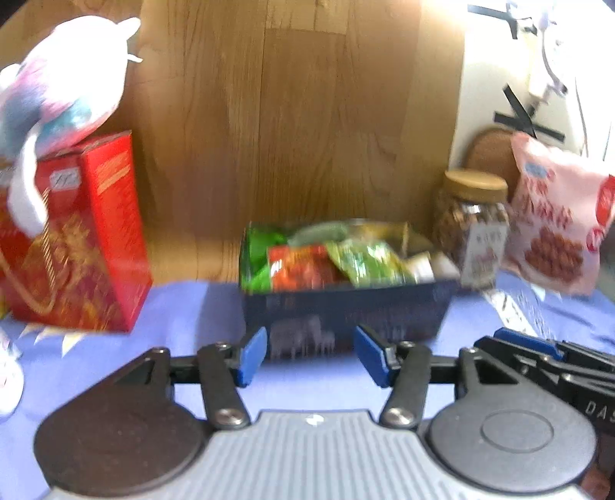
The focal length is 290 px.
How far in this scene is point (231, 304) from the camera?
309 mm

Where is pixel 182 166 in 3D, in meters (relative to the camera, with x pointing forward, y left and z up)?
(0.294, 0.153, 0.114)

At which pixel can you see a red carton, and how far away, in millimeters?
(77, 246), 192 millimeters

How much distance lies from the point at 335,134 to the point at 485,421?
323 mm

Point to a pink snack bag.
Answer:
(554, 219)

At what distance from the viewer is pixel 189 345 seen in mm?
251

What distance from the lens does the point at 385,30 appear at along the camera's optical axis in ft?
0.779

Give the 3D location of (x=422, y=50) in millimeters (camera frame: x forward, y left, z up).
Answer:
(257, -131, 259)

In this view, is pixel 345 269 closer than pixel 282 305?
No

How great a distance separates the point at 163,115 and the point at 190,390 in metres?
0.282

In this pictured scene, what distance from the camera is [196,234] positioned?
34.9cm

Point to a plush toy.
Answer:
[58,89]

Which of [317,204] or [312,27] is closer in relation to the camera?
[312,27]

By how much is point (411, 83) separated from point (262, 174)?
0.215m

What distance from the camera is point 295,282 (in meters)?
0.258

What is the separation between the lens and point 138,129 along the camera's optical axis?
0.253m

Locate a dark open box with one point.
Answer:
[346,308]

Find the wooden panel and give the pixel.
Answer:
(288, 115)

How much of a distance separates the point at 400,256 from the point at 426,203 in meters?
0.120

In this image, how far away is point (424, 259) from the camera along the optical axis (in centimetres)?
29.3

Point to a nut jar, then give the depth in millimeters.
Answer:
[473,231], 306 millimeters

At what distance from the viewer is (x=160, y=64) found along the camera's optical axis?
0.218m

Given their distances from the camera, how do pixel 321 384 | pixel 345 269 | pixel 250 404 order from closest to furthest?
pixel 250 404 → pixel 321 384 → pixel 345 269
